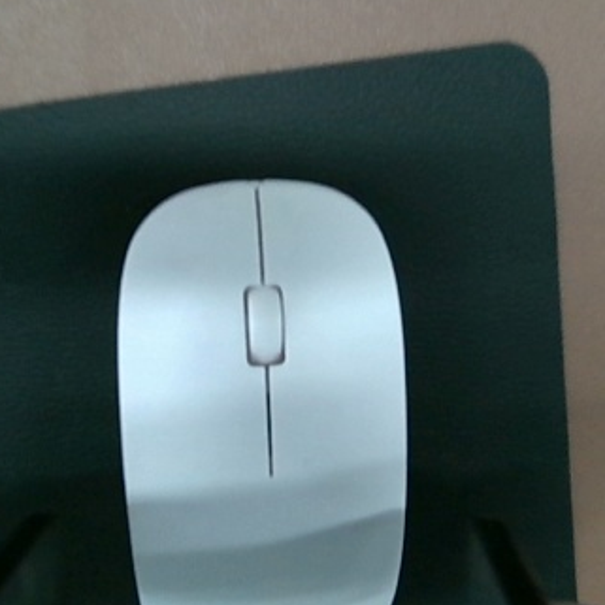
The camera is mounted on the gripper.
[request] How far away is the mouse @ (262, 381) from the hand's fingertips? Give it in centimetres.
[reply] 3.8
